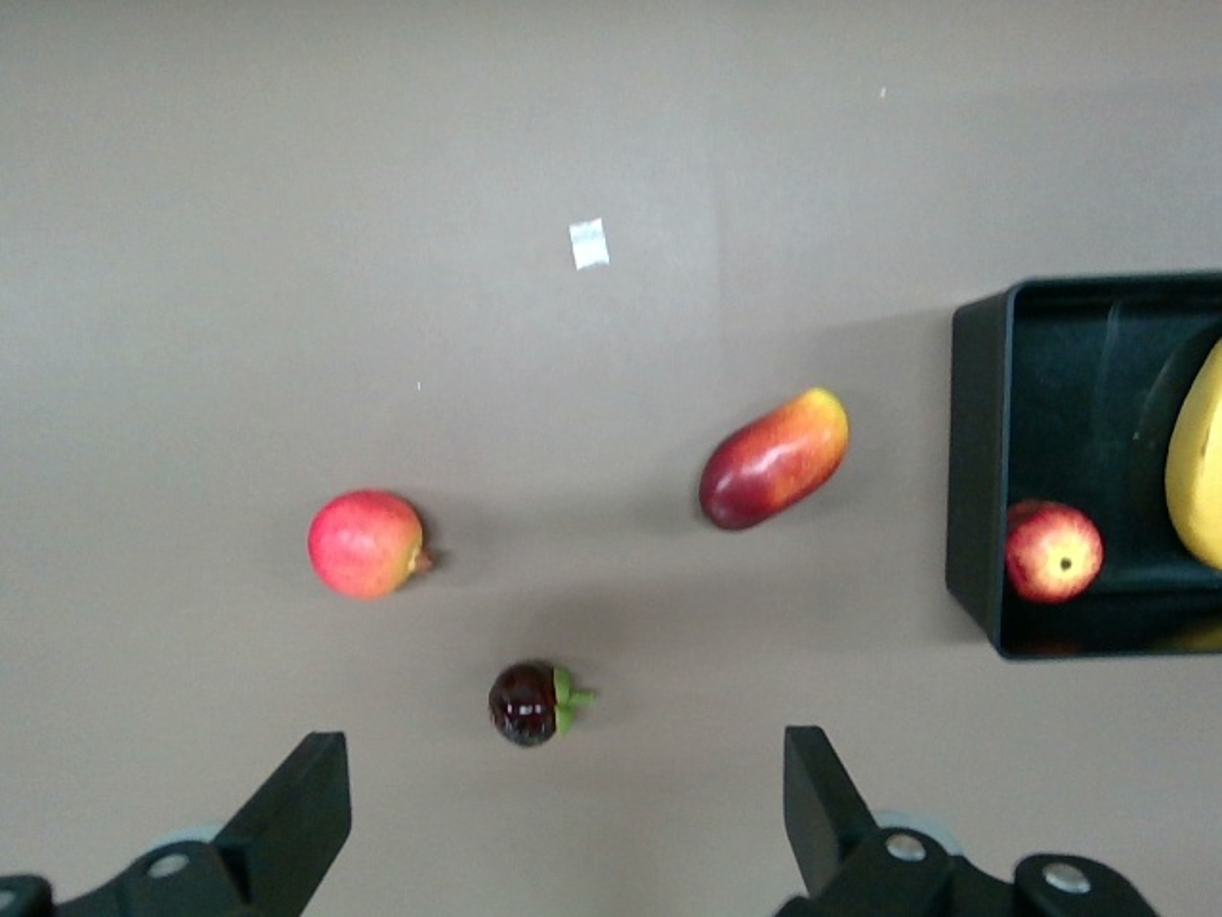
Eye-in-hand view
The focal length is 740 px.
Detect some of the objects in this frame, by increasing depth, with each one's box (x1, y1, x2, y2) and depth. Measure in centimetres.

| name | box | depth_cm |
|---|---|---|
| red apple | [699, 388, 850, 531] | 49.9 |
| red apple | [1004, 499, 1104, 604] | 50.3 |
| red apple | [307, 489, 432, 600] | 50.6 |
| white paper piece | [569, 218, 609, 269] | 53.2 |
| black plastic bin | [945, 273, 1222, 659] | 54.4 |

